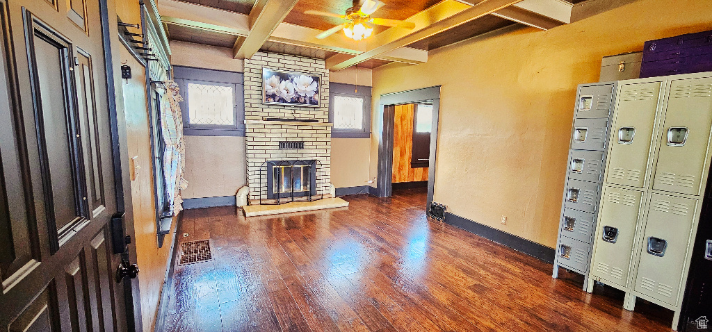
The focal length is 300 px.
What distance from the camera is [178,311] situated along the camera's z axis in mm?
2176

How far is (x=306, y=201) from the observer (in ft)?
17.3

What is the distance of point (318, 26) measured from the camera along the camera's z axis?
3.69 meters

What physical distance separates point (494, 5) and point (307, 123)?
3408 millimetres

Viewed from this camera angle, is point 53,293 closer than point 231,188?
Yes

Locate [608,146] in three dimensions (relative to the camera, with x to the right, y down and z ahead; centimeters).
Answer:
(205, -16, 242)

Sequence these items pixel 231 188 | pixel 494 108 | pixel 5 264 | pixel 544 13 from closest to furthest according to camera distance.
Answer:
1. pixel 5 264
2. pixel 544 13
3. pixel 494 108
4. pixel 231 188

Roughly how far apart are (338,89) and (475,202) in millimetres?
3345

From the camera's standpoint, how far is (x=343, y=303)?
92.0 inches

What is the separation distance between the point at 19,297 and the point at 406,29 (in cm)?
357

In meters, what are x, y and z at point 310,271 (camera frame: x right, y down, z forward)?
(-0.44, 1.01, 2.83)

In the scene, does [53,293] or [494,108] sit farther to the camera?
[494,108]

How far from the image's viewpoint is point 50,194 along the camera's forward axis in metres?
0.71

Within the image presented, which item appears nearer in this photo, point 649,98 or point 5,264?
point 5,264

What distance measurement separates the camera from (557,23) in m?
2.96

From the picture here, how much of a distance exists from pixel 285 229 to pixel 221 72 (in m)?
2.75

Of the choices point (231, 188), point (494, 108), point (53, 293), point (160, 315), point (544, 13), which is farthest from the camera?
point (231, 188)

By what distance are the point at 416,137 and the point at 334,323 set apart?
5.42 metres

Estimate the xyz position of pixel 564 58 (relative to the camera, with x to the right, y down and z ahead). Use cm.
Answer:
(210, -108, 297)

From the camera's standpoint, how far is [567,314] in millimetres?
2264

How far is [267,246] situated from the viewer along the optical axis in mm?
3371

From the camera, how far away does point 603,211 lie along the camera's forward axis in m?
2.45

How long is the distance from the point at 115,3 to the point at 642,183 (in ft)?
11.3
